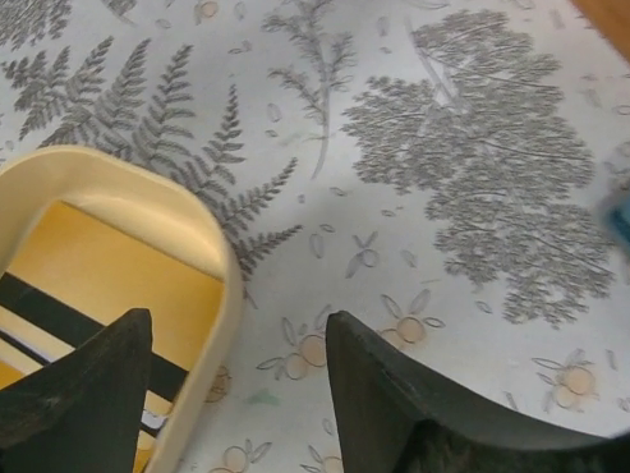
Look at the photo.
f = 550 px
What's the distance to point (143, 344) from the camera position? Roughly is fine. Maybe 5 inches.
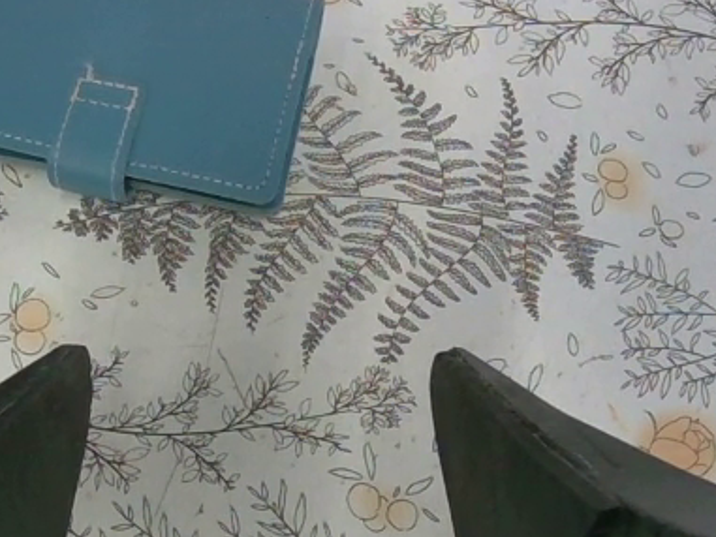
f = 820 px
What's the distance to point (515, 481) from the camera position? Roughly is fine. Maybe 4 inches.
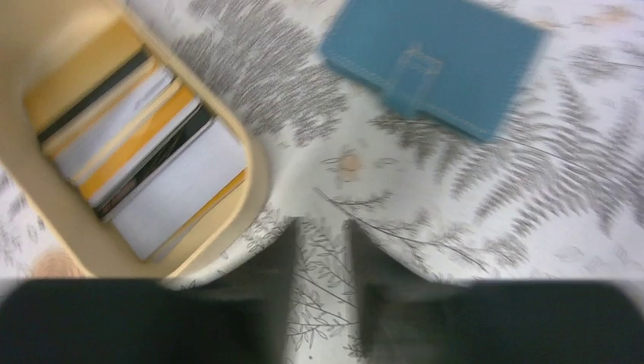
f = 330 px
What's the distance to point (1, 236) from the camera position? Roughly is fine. Maybe 8 inches.
